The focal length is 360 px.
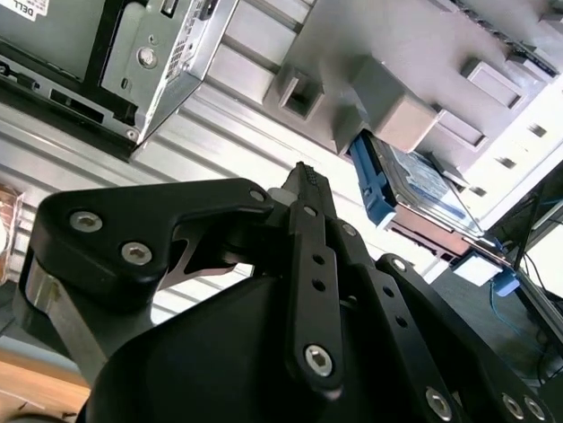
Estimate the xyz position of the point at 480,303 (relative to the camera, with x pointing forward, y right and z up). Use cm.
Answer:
(159.7, 90.3, -41.4)

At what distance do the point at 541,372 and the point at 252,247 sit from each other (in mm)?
2226

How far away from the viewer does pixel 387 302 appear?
92 mm

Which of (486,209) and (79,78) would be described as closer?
(79,78)

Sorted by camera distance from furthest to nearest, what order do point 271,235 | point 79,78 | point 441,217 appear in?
point 441,217 > point 79,78 > point 271,235

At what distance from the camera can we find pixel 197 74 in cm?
31.8

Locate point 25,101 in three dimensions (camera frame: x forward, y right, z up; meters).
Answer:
(0.176, -0.129, 0.055)

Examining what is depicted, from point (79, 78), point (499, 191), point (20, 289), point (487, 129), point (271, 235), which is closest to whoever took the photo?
point (20, 289)

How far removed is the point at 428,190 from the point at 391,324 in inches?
8.05

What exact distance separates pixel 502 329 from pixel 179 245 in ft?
6.530

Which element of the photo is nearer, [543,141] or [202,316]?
[202,316]

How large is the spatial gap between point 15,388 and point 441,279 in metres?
1.500

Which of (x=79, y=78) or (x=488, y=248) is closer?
(x=79, y=78)

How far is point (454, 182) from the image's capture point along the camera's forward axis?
334 mm

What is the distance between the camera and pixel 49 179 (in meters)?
0.391

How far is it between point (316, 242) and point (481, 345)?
5.3 centimetres

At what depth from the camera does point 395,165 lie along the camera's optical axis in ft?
0.888

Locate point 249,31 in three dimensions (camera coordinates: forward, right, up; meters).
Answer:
(0.307, -0.028, 0.156)

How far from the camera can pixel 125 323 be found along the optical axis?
0.073 meters

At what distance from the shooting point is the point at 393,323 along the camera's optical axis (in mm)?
84

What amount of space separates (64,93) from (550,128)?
16.14 inches

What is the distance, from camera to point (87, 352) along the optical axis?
0.070 meters

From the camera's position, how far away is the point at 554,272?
132.3 cm
